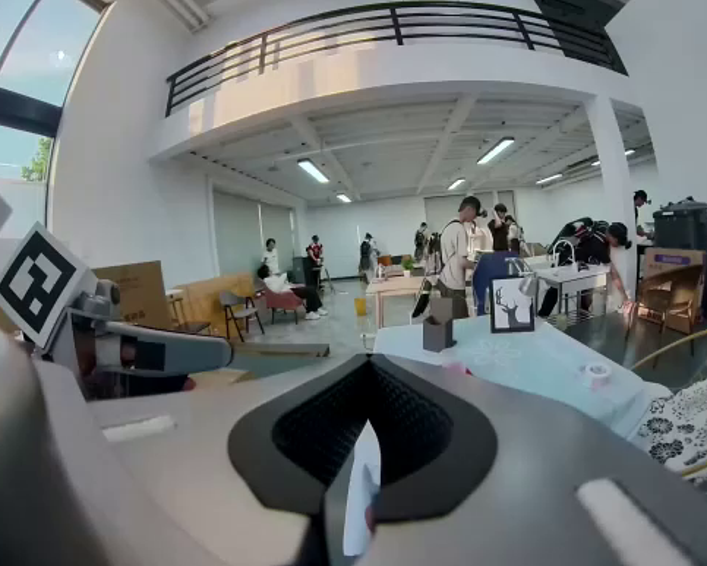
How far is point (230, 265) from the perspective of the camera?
154.41 inches

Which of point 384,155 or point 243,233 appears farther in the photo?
point 243,233

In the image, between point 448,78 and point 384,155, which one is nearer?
point 448,78

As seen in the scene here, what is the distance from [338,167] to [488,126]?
2682 mm

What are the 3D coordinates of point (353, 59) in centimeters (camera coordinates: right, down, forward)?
(-5.0, -197.1, 138.2)

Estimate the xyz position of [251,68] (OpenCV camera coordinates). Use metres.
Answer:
(-1.230, -2.332, 1.688)

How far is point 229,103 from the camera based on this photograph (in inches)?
65.66

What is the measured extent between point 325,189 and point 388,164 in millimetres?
1483

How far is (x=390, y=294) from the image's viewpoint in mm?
2450

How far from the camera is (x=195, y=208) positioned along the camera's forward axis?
3.02 meters

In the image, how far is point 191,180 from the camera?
112.02 inches

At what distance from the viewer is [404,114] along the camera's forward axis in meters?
2.27

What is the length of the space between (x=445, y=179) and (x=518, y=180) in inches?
67.27

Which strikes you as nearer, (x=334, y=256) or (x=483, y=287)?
(x=483, y=287)

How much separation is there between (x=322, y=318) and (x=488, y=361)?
3712mm

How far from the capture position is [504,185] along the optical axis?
4.06 m

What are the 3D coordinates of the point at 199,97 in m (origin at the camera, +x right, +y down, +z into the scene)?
(-1.972, -2.173, 1.870)

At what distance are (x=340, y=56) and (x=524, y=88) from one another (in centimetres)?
178.5

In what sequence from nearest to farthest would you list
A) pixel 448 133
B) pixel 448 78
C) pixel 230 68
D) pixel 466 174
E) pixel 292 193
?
pixel 448 78
pixel 230 68
pixel 448 133
pixel 466 174
pixel 292 193

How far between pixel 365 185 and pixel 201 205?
124.22 inches

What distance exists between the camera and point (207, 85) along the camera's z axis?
1.81 m

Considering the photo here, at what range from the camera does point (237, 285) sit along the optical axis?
3826mm

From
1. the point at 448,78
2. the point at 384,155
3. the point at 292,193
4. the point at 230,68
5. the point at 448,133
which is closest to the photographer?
the point at 448,78
